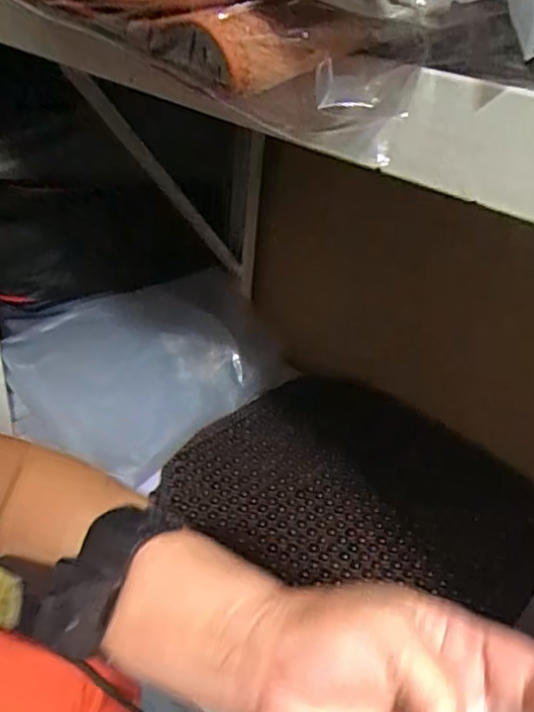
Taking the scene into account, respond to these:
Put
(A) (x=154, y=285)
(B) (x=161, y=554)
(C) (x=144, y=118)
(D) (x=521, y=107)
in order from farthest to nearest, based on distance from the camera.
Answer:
(C) (x=144, y=118) → (A) (x=154, y=285) → (B) (x=161, y=554) → (D) (x=521, y=107)

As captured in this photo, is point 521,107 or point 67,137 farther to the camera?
point 67,137

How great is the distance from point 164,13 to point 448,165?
0.536ft

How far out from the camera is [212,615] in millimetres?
266

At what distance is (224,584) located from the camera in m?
0.27

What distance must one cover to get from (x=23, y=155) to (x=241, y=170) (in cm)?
33.4

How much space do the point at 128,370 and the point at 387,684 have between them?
2.313 ft

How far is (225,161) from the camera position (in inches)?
41.63

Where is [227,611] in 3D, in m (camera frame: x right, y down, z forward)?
(-0.016, 0.108, 0.264)

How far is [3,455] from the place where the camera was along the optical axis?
34.8cm

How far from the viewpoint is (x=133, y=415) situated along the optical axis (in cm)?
85.8

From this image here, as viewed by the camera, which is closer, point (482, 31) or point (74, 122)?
point (482, 31)

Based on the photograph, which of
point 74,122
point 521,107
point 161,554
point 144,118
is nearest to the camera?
point 521,107

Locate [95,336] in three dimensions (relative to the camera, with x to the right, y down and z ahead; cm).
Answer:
(-25.0, -2.7, 92.7)

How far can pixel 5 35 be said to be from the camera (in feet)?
1.76

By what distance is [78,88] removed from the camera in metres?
0.86

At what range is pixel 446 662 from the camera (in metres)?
0.23

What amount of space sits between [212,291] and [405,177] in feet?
2.52

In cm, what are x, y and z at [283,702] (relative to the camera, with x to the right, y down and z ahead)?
(0.6, 13.2, 23.6)

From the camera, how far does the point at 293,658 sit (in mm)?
235

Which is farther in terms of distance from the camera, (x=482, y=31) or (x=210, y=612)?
(x=482, y=31)

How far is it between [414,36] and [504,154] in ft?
0.23
